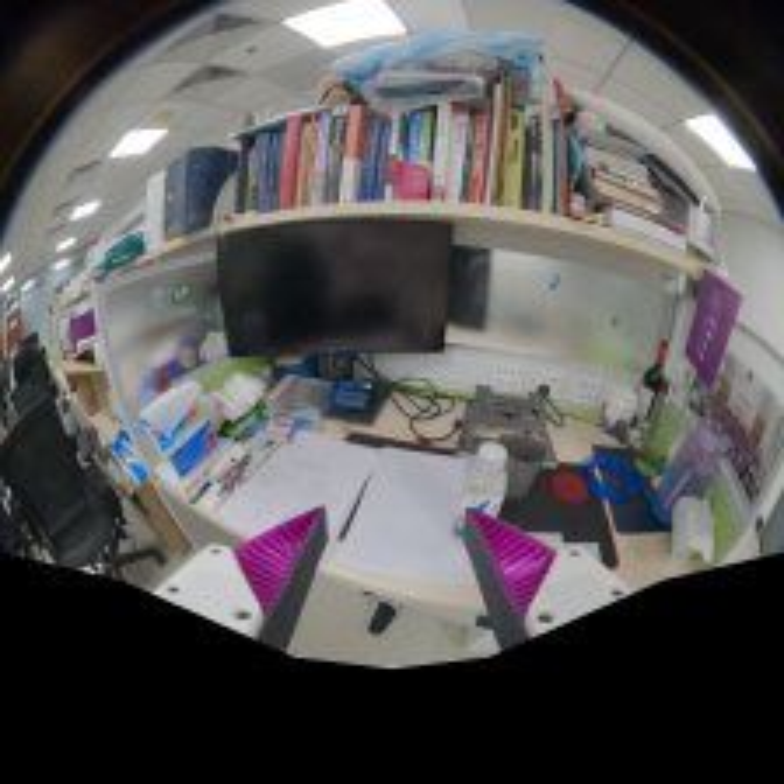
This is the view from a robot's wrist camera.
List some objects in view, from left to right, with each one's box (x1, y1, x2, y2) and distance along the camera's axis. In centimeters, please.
1. black monitor: [217, 220, 452, 357], 65.8 cm
2. white paper sheet: [220, 430, 378, 560], 57.2 cm
3. book: [276, 116, 304, 210], 54.4 cm
4. book: [322, 105, 350, 203], 50.9 cm
5. white paper sheet: [336, 448, 476, 584], 48.2 cm
6. book: [340, 105, 368, 203], 45.7 cm
7. book: [357, 119, 382, 203], 55.2 cm
8. book: [371, 119, 399, 200], 53.5 cm
9. clear plastic bottle: [452, 444, 508, 542], 35.5 cm
10. gray cup: [500, 434, 546, 500], 53.1 cm
11. book: [500, 108, 525, 210], 44.0 cm
12. red round coaster: [553, 472, 588, 504], 52.3 cm
13. blue cable coil: [581, 455, 640, 504], 50.6 cm
14. black desk mat: [595, 444, 668, 536], 42.6 cm

